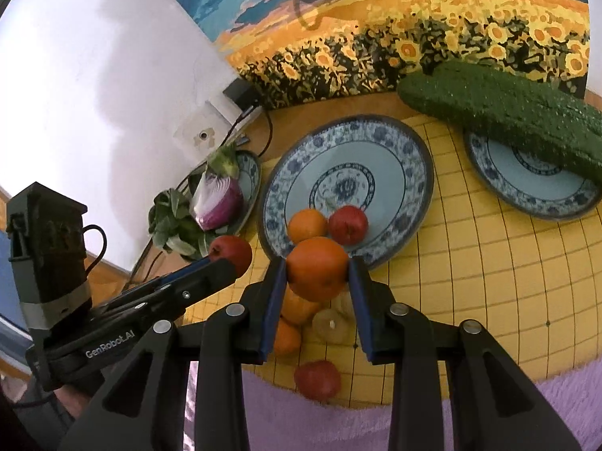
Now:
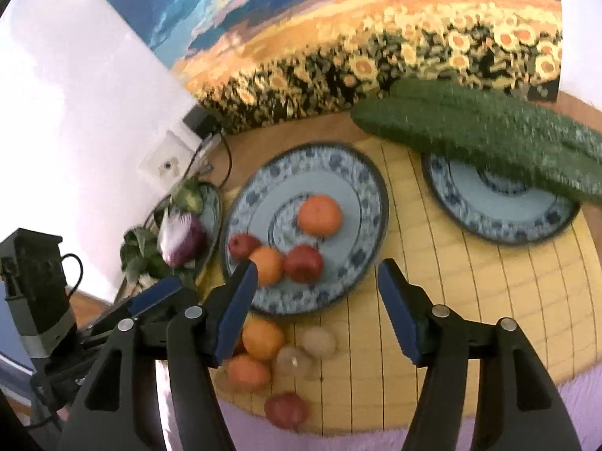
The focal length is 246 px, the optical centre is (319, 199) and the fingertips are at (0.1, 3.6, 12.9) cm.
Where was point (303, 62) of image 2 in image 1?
[351, 42]
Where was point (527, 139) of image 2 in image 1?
[559, 121]
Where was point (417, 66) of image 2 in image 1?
[458, 53]
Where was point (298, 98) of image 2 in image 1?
[343, 76]
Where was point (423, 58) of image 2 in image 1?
[465, 46]
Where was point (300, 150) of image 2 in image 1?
[344, 122]
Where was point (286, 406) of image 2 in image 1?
[318, 376]
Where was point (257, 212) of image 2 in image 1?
[298, 179]
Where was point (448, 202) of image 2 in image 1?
[487, 175]
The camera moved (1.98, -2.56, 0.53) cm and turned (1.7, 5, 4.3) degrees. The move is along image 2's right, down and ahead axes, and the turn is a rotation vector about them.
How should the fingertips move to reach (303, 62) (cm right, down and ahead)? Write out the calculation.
In image 1: (351, 42)
Lens distortion: too large to triangulate
Depth ≈ 24.8 cm
Right of the camera ≈ -1.7 cm
Down from the camera ≈ -15.5 cm
From the fingertips = (right, down, depth) - fingertips = (-1.7, -15.5, 24.8) - (0.1, 3.6, 12.9) = (-1.8, -19.1, 11.9) cm
Is that point where the fingertips would close? no
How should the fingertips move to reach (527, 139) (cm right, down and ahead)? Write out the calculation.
In image 1: (559, 121)
Lens distortion: too large to triangulate
Depth ≈ 11.6 cm
Right of the camera ≈ 13.8 cm
Down from the camera ≈ -4.0 cm
From the fingertips = (right, down, depth) - fingertips = (13.8, -4.0, 11.6) - (0.1, 3.6, 12.9) = (13.7, -7.6, -1.3) cm
Is that point where the fingertips would close? no
